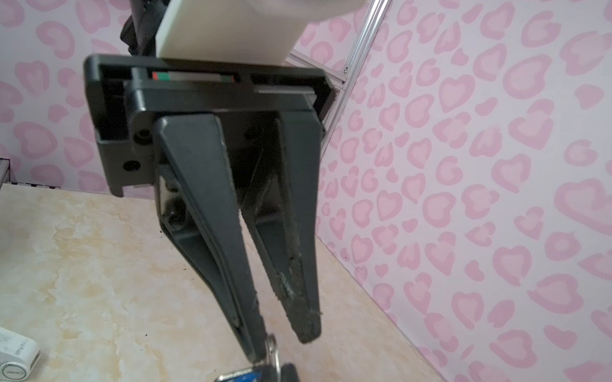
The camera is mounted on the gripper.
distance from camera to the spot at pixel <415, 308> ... 66.1 cm
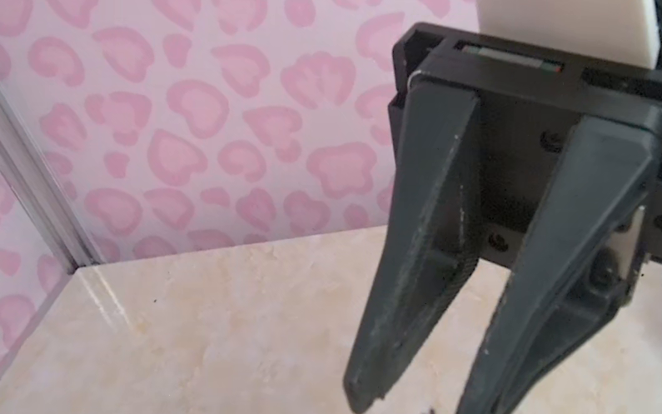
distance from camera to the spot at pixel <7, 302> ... 72.7 cm
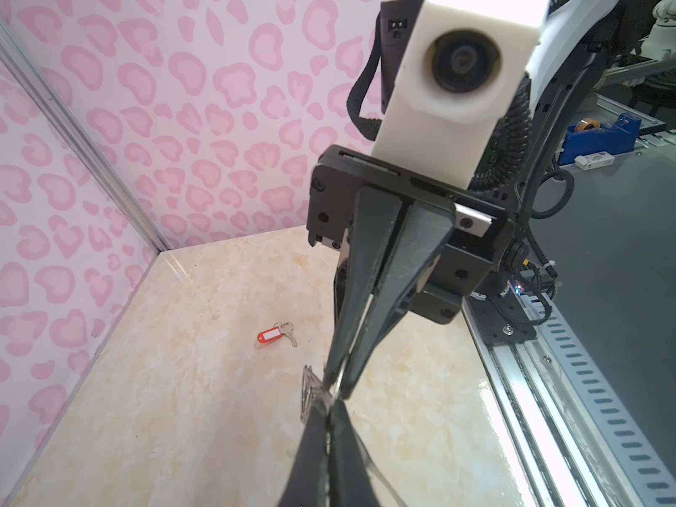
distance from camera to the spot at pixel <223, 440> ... 40.4 cm
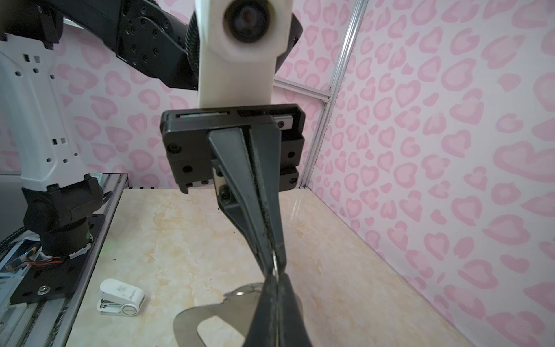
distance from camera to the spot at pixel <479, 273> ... 44.1 cm
